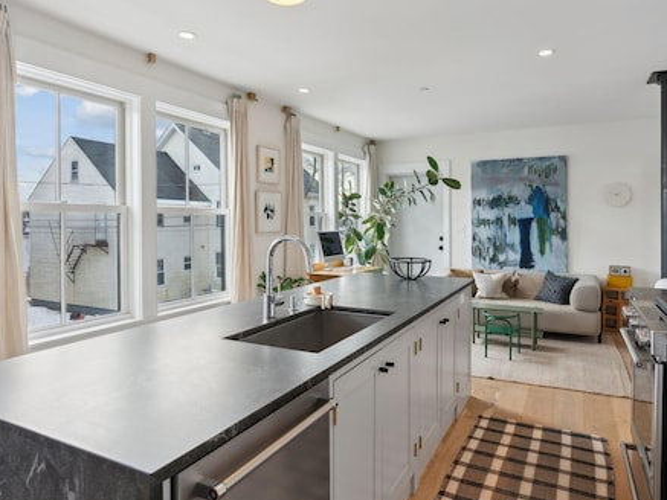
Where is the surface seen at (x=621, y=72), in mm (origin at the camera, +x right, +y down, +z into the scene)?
(2435, -1502, 3477)

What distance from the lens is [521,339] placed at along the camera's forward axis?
4.69 meters

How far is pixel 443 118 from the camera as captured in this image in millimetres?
5266

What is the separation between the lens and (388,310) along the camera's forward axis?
6.69 feet

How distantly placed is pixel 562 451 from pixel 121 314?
10.0ft

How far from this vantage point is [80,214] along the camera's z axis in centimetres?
305

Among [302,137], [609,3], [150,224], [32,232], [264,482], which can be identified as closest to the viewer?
[264,482]

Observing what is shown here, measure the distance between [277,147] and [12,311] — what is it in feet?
9.22

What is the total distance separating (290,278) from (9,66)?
289cm

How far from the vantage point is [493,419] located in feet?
9.39

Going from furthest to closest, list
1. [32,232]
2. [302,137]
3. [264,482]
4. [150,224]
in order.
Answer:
[302,137], [150,224], [32,232], [264,482]

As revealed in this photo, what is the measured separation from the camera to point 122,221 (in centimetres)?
330

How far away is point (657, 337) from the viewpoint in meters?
1.52

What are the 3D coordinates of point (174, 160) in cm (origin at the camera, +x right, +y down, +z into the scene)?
(-135, -77, 375)

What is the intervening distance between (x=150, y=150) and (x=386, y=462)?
108 inches

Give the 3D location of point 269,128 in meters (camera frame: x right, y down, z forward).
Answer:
(-0.66, -1.27, 4.49)

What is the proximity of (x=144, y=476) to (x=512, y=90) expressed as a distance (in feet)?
14.3

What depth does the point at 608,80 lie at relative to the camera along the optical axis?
369 centimetres

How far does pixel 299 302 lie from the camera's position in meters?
2.24

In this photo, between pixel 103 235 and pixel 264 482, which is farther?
pixel 103 235

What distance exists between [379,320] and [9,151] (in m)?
2.19

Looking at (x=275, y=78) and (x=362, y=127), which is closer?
(x=275, y=78)
